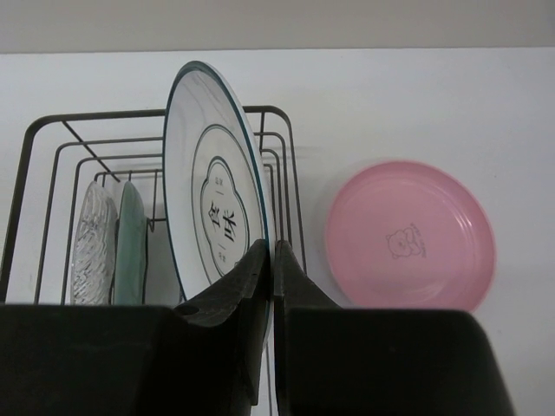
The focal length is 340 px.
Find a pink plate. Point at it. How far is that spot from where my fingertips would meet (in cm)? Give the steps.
Where the fingertips would meet: at (271, 249), depth ≈ 14.9 cm
Pink plate: at (409, 236), depth ≈ 41.4 cm
Forward = object depth - fingertip depth = 41.4 - 14.9 = 26.5 cm
Right of the fingertips ≈ 15.7 cm
Down from the fingertips ≈ 1.8 cm
Total distance = √(forward² + right² + down²) = √(26.5² + 15.7² + 1.8²) = 30.9 cm
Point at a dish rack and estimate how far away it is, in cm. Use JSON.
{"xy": [132, 156], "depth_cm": 37.5}
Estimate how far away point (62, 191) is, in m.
0.415
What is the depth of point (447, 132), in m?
0.465
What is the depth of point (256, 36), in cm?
47.0
